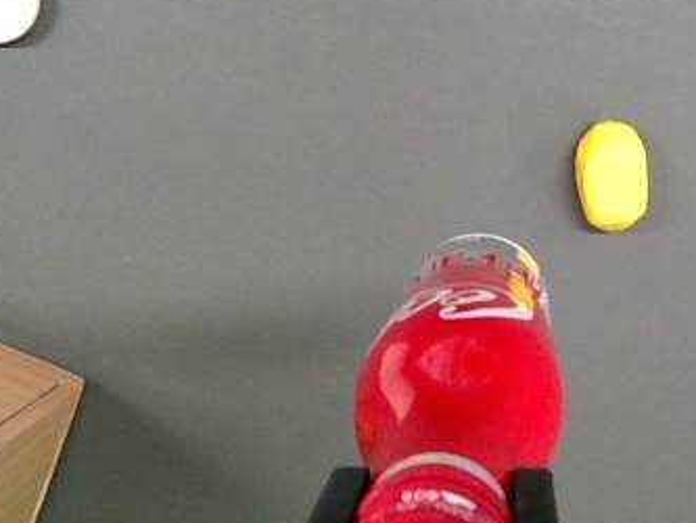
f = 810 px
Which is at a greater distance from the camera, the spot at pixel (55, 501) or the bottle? spot at pixel (55, 501)
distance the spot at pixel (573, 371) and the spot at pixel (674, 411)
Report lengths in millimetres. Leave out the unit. 91
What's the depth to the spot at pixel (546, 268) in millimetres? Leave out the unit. 620
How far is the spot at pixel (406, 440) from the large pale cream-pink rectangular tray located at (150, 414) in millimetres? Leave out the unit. not in view
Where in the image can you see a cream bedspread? not in view
